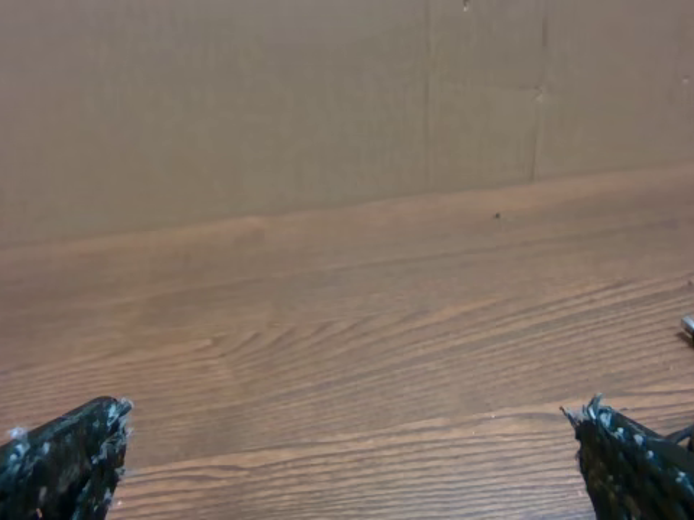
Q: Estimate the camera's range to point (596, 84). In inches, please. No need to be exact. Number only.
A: 23
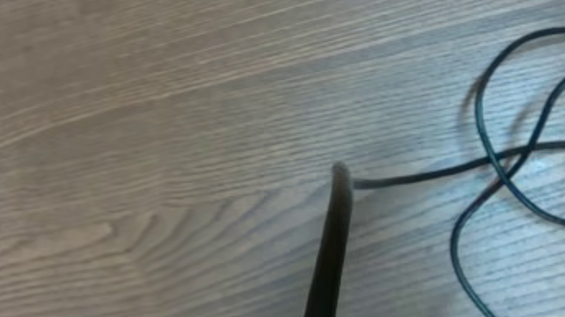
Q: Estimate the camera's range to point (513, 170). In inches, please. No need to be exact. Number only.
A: 14
